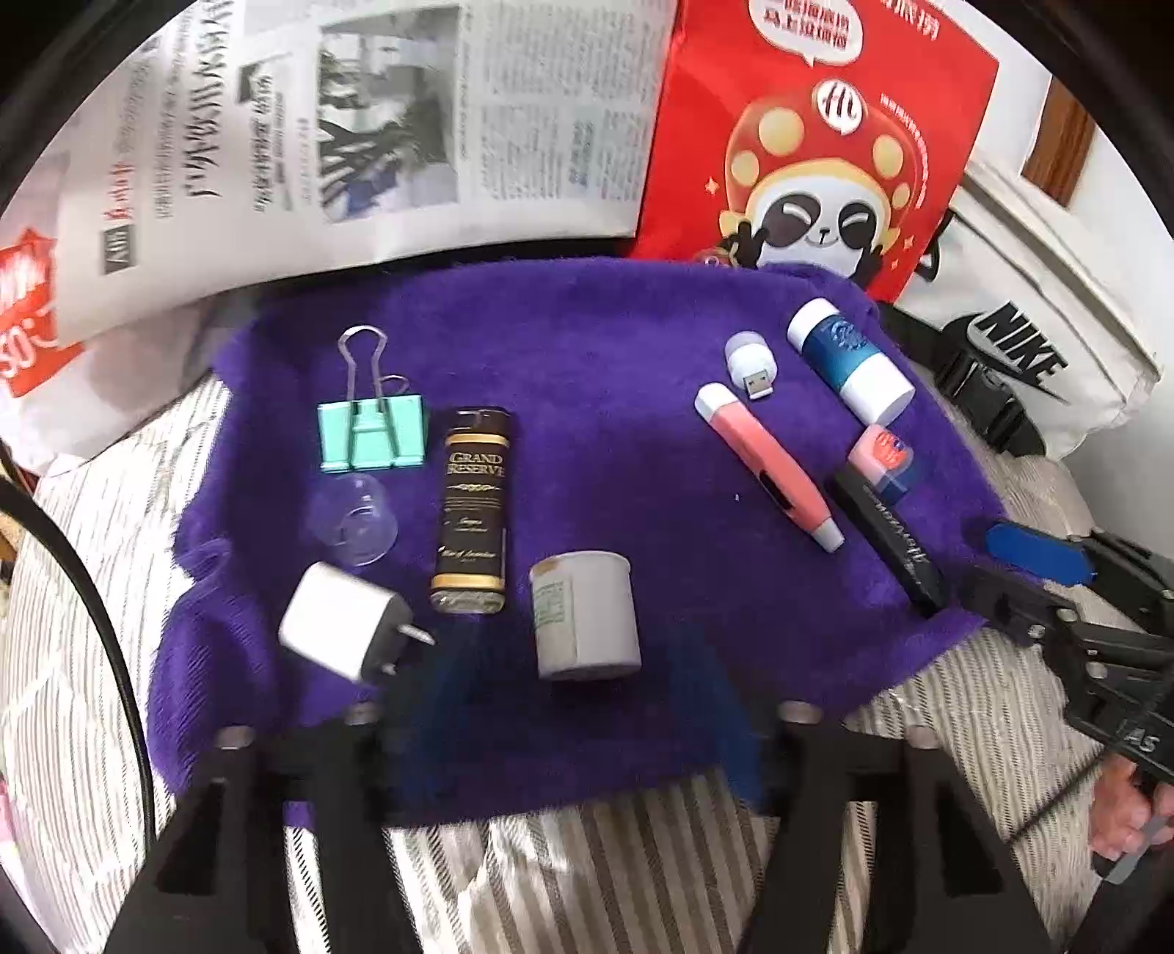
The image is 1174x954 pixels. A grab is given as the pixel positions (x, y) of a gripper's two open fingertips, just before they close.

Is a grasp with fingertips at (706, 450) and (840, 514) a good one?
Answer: No

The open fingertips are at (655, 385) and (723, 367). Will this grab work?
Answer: No

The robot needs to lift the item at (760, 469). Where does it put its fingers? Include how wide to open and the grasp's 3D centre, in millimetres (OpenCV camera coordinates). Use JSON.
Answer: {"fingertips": [[724, 480], [803, 457]], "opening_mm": 46, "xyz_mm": [79, -18, 177]}

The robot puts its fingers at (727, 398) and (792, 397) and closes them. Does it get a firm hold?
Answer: No

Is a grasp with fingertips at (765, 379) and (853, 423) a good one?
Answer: No

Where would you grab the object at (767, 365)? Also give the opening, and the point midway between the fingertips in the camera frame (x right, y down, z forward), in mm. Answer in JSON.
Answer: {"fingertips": [[696, 352], [793, 391]], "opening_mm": 53, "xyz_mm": [83, -68, 204]}

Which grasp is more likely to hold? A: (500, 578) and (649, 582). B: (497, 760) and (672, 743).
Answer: A

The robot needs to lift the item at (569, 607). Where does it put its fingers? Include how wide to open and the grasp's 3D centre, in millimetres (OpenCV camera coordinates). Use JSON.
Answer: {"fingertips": [[493, 630], [659, 624]], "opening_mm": 51, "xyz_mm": [0, 36, 134]}

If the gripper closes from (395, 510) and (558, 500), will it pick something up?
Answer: Yes

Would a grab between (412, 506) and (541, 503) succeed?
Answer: Yes

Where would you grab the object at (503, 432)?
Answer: [[416, 502], [538, 500]]

